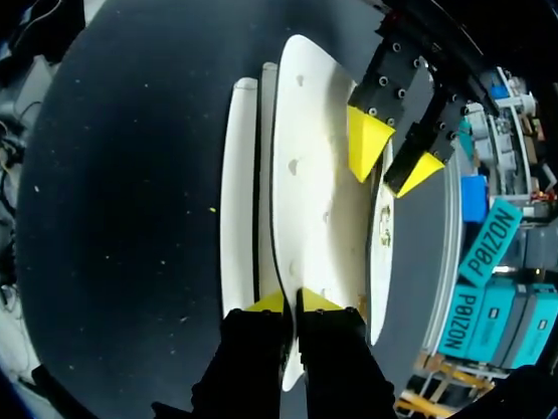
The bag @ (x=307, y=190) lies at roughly 112 mm from the camera.
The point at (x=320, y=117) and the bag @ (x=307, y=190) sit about 48 mm from each other.
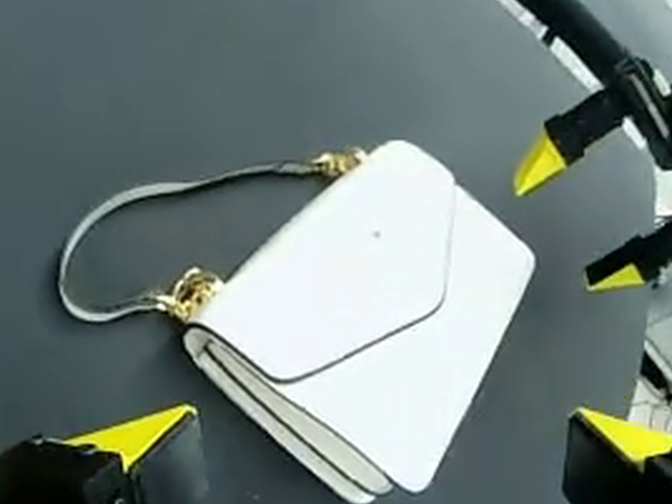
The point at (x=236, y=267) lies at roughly 313 mm from the camera.
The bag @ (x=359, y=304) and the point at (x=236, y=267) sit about 81 mm from each other.
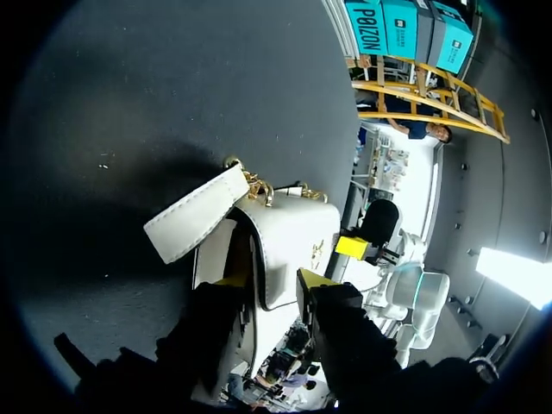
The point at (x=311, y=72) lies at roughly 209 mm from the camera.
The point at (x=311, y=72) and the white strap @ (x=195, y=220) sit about 257 mm from each other.
